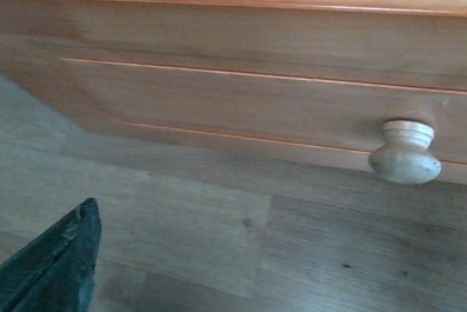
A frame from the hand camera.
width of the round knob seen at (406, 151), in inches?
0.8 in
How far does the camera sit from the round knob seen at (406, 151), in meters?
0.163 m
